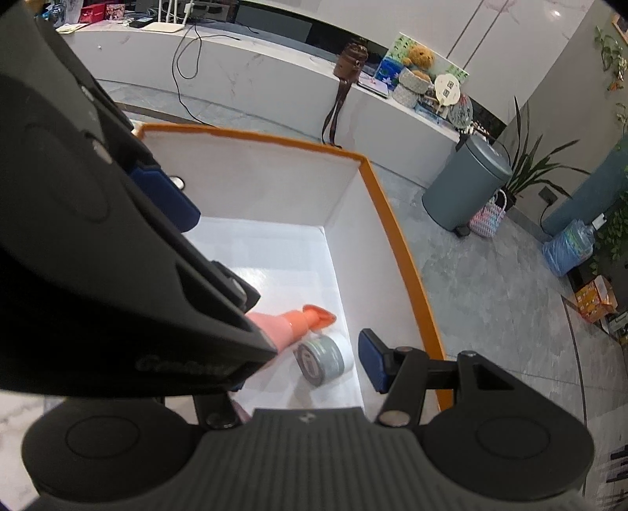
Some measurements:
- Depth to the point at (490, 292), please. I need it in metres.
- About 1.100 metres
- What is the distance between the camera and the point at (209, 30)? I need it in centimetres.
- About 100.1 centimetres
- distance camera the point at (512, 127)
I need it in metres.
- About 1.180 metres
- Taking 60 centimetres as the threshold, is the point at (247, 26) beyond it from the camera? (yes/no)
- Yes
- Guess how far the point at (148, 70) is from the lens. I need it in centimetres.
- About 102.7 centimetres
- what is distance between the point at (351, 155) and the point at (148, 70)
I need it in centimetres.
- About 138.5 centimetres
